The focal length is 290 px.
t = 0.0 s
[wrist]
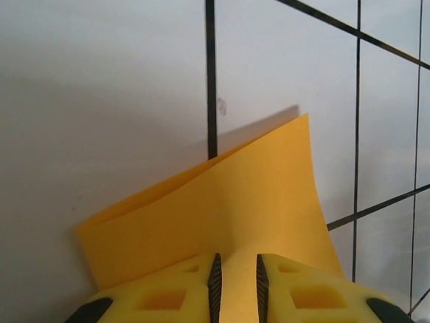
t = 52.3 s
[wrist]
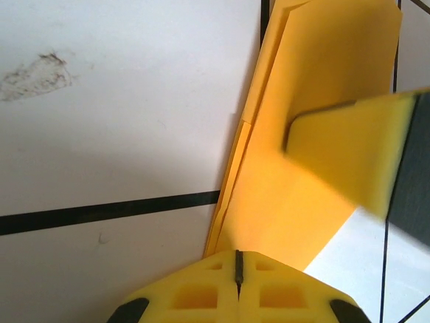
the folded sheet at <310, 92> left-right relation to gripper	right
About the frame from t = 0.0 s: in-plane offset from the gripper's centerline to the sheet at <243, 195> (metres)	right: 0.002, then up: 0.014
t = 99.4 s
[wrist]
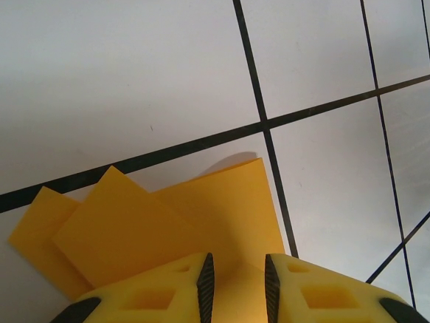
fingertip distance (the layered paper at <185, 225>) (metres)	0.022
